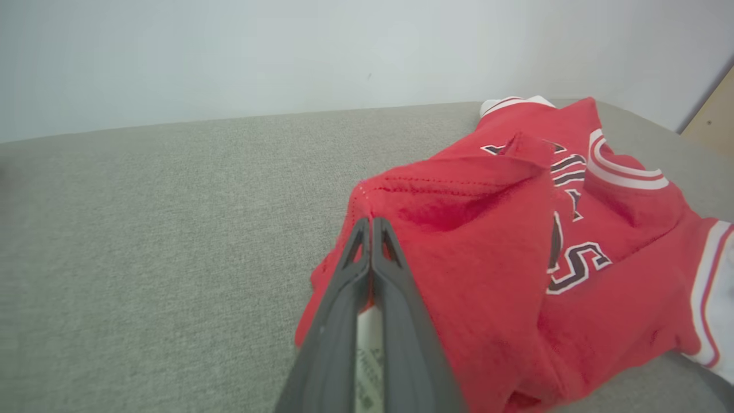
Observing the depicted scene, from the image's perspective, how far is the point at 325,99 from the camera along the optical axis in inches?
19.82

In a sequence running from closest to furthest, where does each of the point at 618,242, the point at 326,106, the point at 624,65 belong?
the point at 618,242 < the point at 326,106 < the point at 624,65

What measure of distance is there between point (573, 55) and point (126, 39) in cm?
86.1

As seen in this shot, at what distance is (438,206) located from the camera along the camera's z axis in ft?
0.400

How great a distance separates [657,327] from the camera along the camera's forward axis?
0.501 feet

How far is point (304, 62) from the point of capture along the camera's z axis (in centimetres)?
45.5

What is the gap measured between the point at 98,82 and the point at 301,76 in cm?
29.6

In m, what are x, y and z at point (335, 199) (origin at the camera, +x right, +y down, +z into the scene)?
(-0.024, -0.014, 0.207)

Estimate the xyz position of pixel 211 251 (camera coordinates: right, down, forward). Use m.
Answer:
(-0.095, 0.020, 0.166)

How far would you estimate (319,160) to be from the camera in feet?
0.805

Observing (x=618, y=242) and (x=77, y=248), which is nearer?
(x=77, y=248)

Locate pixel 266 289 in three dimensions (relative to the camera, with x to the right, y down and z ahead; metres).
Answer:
(-0.056, 0.039, 0.151)

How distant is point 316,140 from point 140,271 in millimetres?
181

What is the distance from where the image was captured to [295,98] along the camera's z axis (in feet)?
1.597

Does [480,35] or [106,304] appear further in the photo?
[480,35]

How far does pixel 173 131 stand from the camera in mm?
277

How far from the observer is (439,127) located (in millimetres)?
320

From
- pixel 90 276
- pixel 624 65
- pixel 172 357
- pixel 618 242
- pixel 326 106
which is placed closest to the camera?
pixel 172 357

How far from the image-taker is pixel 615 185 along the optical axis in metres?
0.222

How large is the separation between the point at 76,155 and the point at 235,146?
0.145m

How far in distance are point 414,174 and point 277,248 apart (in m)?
0.099

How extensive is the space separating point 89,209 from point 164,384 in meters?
0.150

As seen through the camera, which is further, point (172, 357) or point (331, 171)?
point (331, 171)
